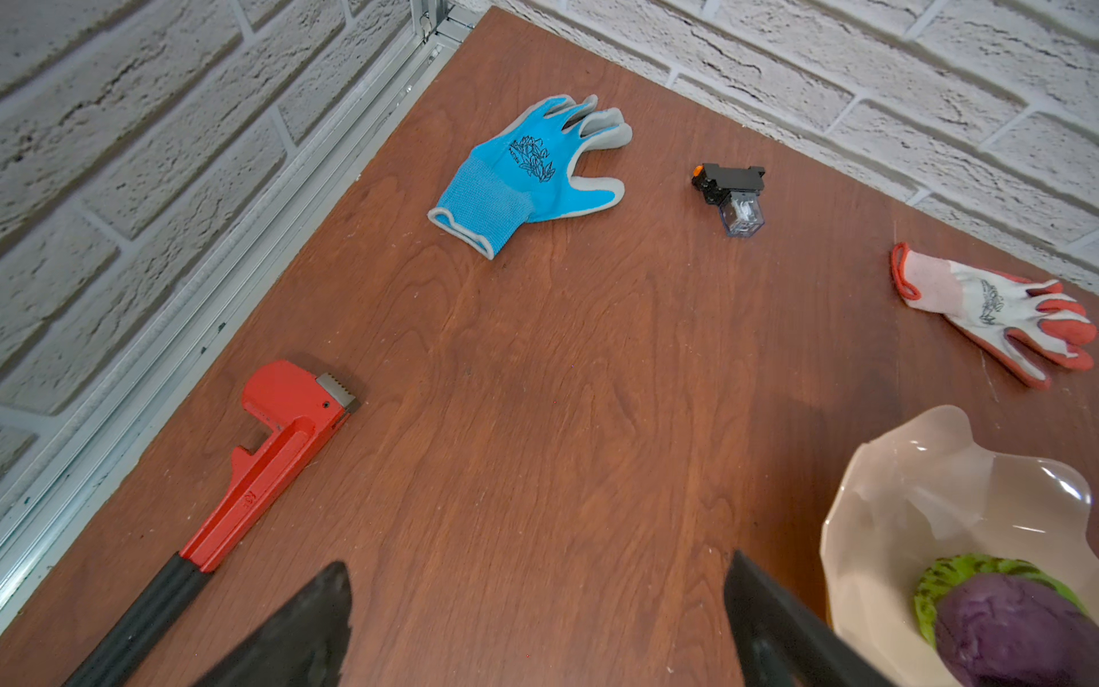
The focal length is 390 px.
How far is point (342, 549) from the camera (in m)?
0.233
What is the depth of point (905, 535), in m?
0.294
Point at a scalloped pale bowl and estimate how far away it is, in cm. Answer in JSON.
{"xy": [933, 497], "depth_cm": 29.9}
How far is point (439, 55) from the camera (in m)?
0.441
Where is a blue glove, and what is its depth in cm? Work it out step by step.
Location: (513, 184)
Edge pixels: (509, 126), (550, 219)
Size in the image = sqrt((550 - 509)**2 + (219 - 126)**2) = 102 px
True size ~ 9.2 cm
Depth = focal length * true size / size in the image = 390 * 9.2 / 102 = 35.2 cm
